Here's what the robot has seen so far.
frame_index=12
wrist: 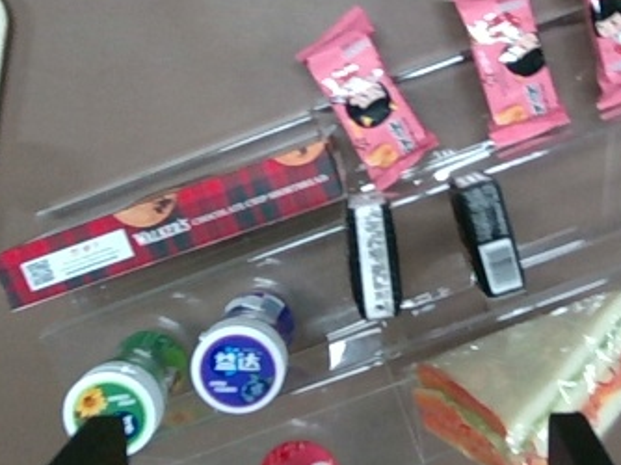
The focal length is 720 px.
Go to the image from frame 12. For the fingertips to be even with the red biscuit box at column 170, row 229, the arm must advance 317mm.
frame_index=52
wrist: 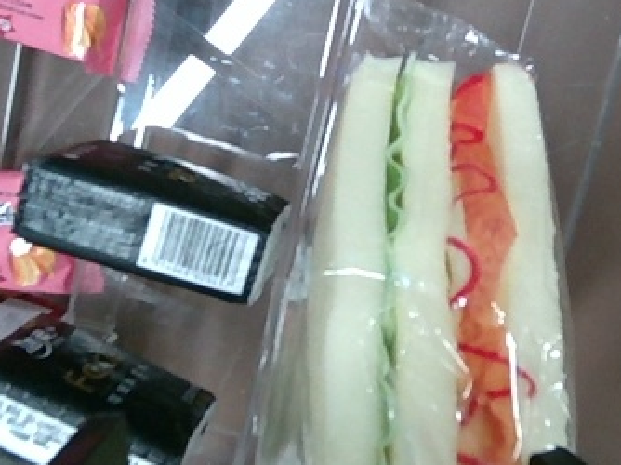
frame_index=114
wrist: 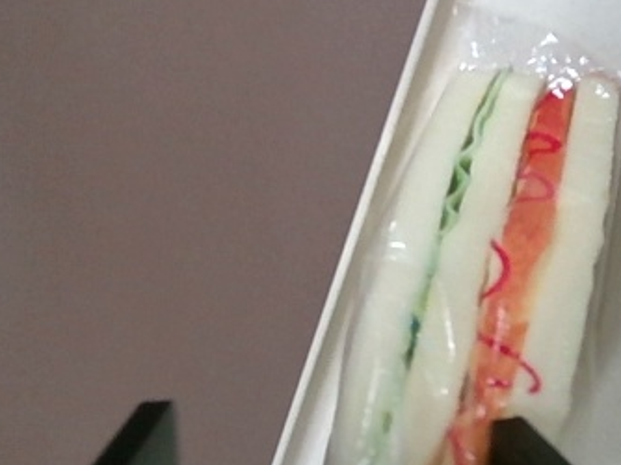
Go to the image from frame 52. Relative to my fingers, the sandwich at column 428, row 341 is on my right.
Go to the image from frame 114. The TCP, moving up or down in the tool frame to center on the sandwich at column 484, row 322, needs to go 22mm up.
